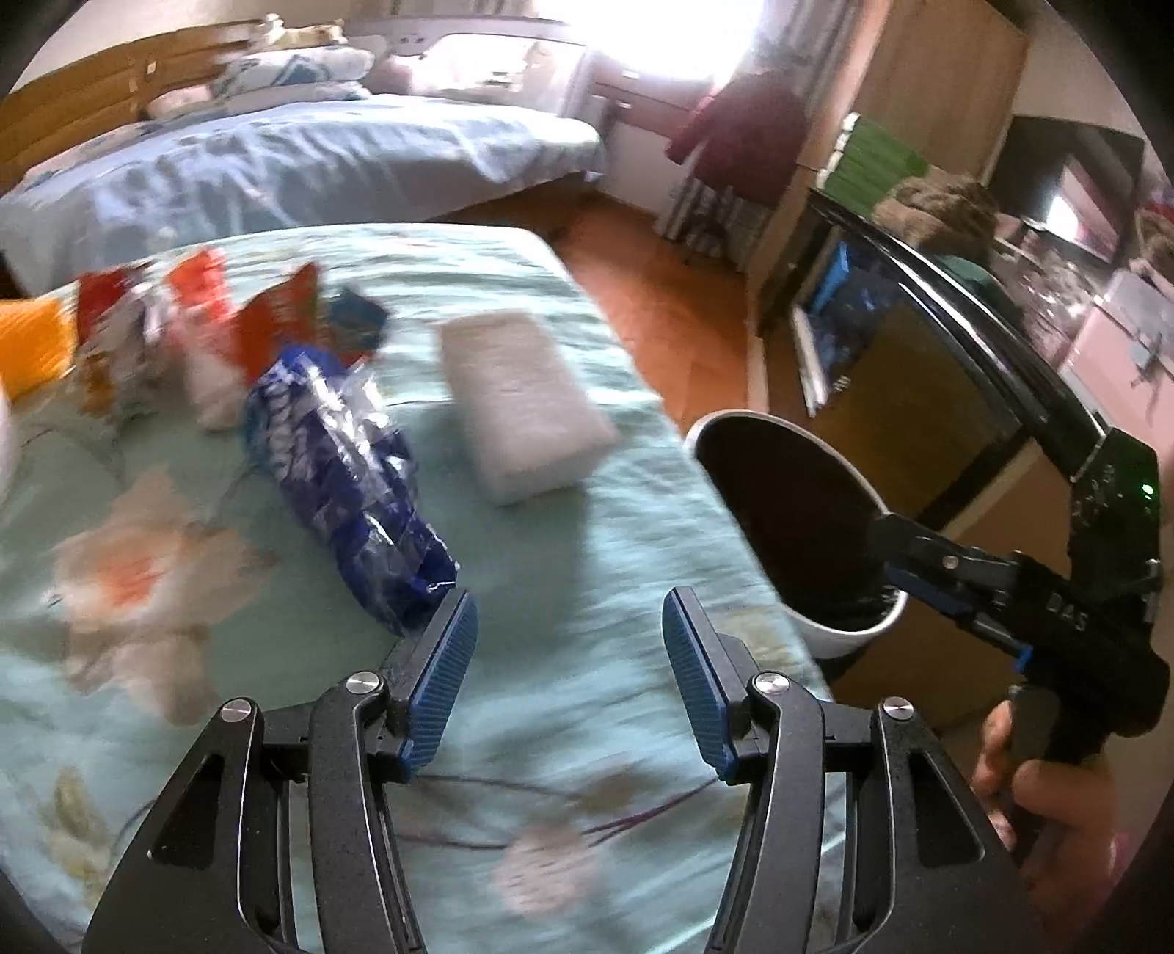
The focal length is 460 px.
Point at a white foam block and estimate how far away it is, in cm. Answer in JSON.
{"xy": [536, 432], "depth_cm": 16.3}
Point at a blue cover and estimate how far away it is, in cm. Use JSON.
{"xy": [381, 157], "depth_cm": 53.7}
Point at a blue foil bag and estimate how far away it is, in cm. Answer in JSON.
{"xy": [336, 455], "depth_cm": 12.3}
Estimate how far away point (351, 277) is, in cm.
25.7
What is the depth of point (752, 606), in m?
0.174
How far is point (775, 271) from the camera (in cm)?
134.7
